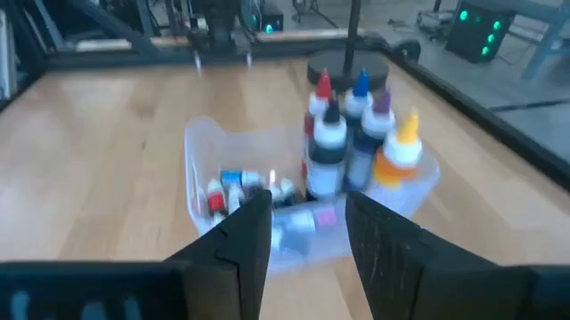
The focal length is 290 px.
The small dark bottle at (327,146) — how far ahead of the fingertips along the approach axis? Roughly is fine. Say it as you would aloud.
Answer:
One hundred thirty-nine millimetres
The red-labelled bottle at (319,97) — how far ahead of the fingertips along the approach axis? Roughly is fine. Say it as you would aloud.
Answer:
One hundred eighty-five millimetres
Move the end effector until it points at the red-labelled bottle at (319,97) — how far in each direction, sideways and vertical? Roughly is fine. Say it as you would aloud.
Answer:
Twenty-three millimetres right, sixteen millimetres up
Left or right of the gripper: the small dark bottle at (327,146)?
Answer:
Right
